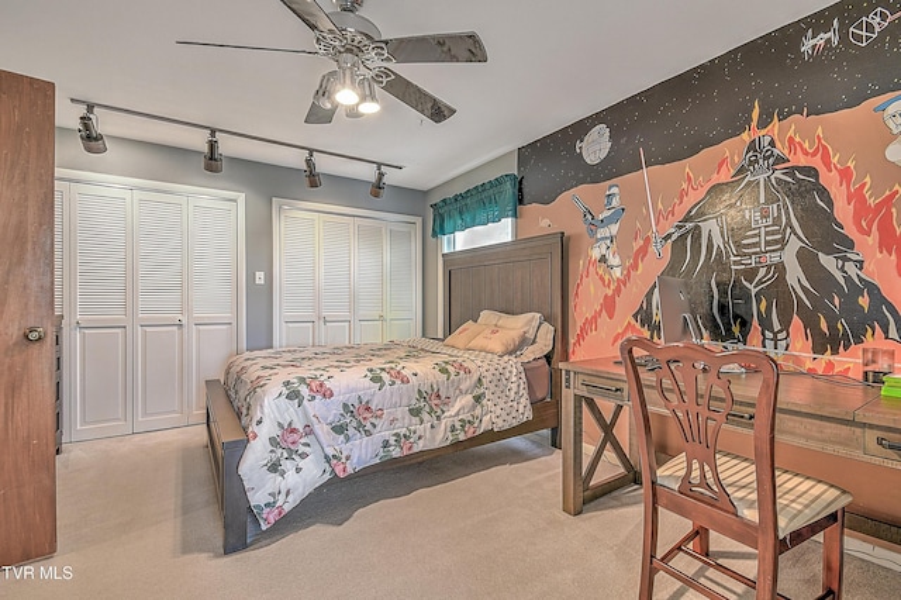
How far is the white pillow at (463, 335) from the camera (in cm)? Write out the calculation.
Edge pixels: (443, 343), (489, 326)
True size ≈ 40.8 cm
Apparent size = √((489 − 443)² + (343 − 326)²) = 49 px
Focal length ≈ 430 px
Distance = focal length × true size / apparent size = 430 × 40.8 / 49 = 358.0 cm
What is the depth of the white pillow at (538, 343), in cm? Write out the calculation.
Edge pixels: (550, 323), (522, 363)
True size ≈ 37.0 cm
Apparent size = √((550 − 522)² + (363 − 323)²) = 49 px
Distance = focal length × true size / apparent size = 430 × 37.0 / 49 = 324.7 cm
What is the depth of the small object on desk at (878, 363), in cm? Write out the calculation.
Edge pixels: (878, 347), (878, 384)
True size ≈ 14.4 cm
Apparent size = 384 − 347 = 37 px
Distance = focal length × true size / apparent size = 430 × 14.4 / 37 = 167.4 cm
